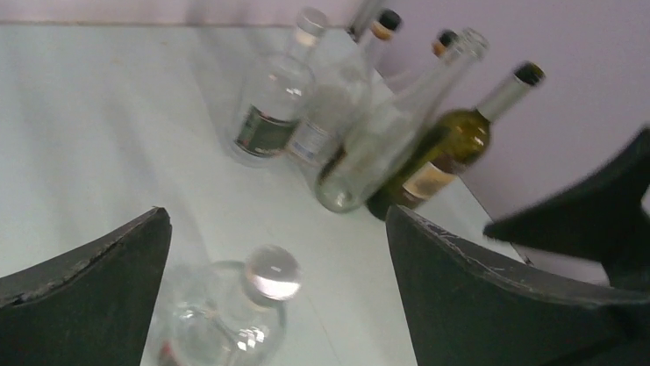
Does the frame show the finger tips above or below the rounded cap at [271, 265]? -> Above.
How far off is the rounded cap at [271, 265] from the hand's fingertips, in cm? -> Approximately 8.1 cm.
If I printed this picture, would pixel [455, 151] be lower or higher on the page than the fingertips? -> Higher.
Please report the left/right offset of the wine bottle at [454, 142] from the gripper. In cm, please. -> 21.5 cm right.
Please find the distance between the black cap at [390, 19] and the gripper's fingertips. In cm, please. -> Approximately 36.0 cm.
